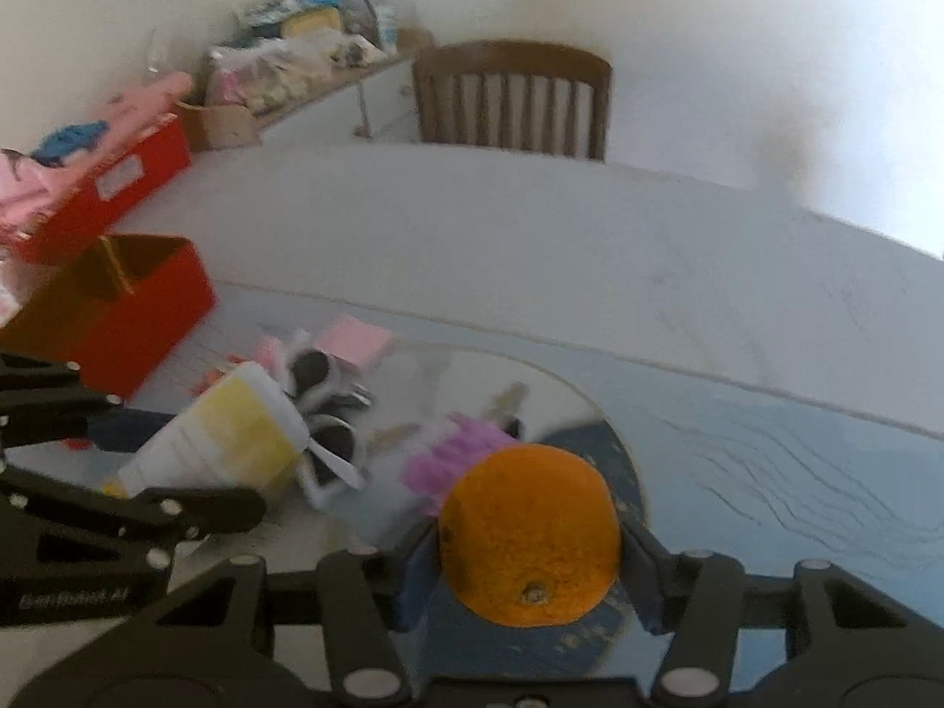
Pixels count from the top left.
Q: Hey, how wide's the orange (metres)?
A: 0.043 m
